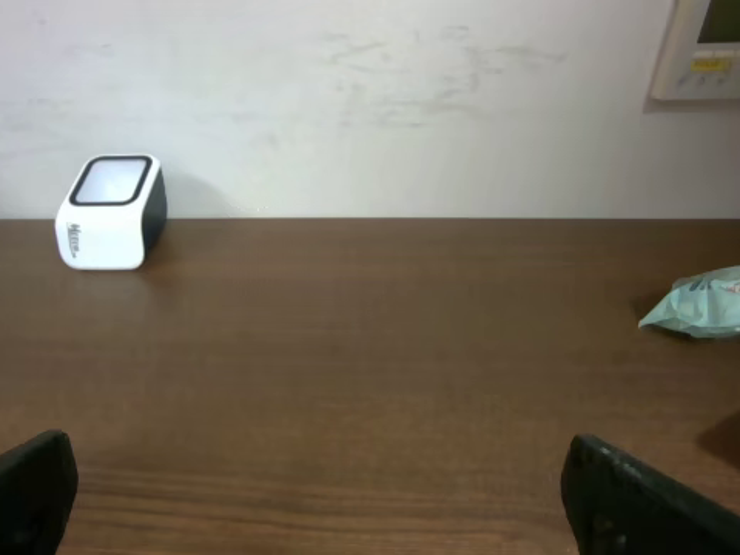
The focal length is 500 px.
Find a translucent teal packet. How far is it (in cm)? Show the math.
Pixel: (737, 299)
Opposite edges: (722, 268), (732, 335)
Size in the image = √((732 - 722)² + (335 - 268)²) = 68 px
True size ≈ 5.5 cm
Distance = focal length × true size / size in the image = 500 × 5.5 / 68 = 40.4 cm
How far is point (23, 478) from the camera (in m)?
0.079
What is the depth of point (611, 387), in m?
0.355
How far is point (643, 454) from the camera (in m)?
0.304
